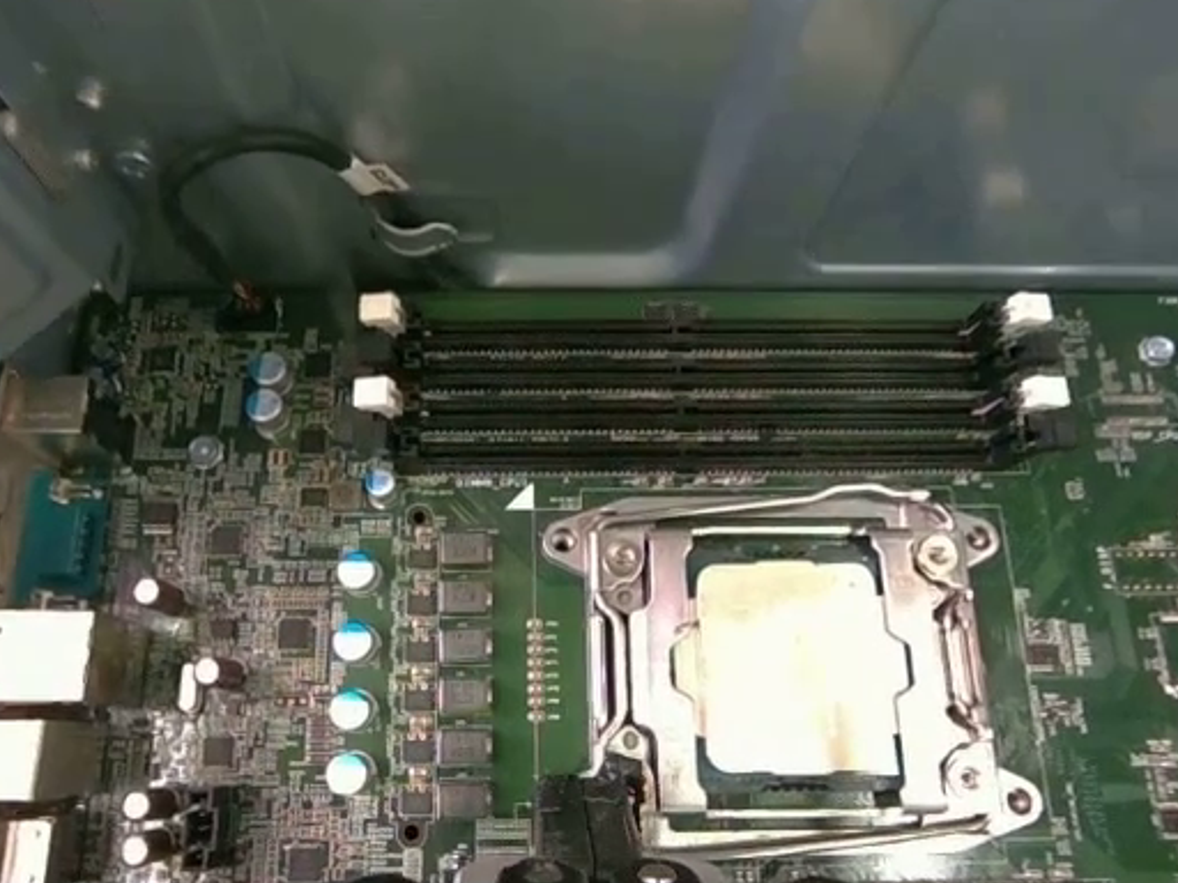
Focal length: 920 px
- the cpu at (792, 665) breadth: 2.0 inches.
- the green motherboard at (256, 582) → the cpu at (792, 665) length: 4.6 inches.
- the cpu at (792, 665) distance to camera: 7.5 inches.
